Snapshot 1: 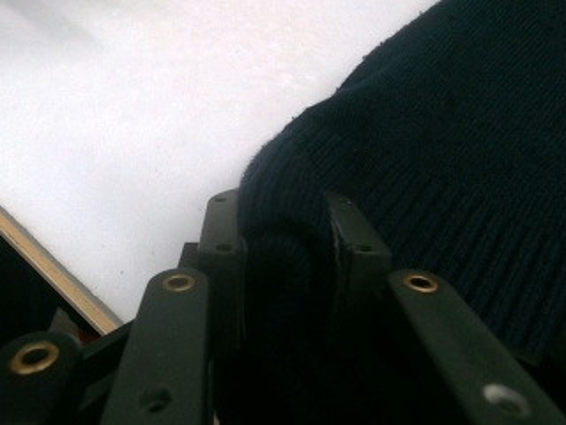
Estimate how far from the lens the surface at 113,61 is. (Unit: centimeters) Roughly 16.1cm.
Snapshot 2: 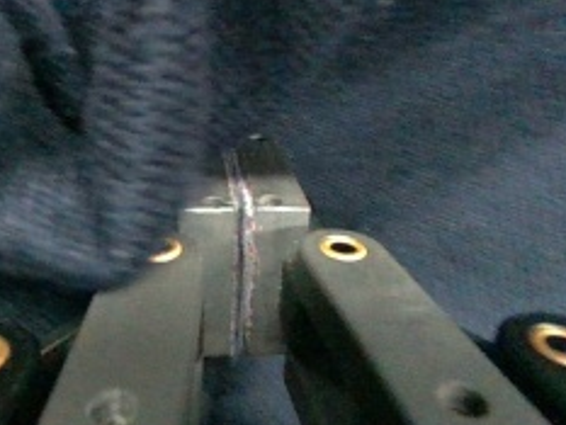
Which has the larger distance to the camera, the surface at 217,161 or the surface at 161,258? The surface at 217,161.
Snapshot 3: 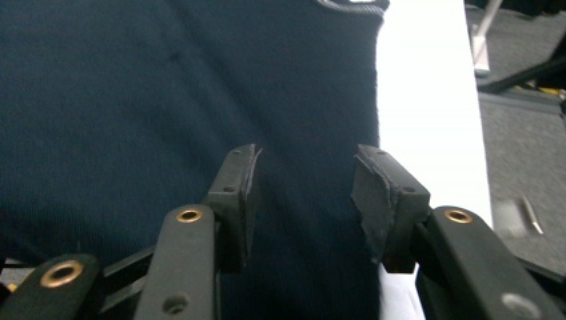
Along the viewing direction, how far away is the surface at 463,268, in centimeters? Roughly 5.6cm.
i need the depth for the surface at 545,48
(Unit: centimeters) Roughly 144.6cm.
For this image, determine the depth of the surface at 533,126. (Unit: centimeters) Roughly 109.2cm.
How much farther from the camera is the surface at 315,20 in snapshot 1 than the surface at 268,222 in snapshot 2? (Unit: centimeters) 11.8cm.
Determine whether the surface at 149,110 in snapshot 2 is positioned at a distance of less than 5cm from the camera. No.
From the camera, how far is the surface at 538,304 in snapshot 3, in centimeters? Roughly 4.7cm.
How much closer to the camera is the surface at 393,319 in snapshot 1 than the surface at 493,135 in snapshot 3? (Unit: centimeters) 100.4cm.
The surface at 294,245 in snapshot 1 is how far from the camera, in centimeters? Roughly 9.4cm.
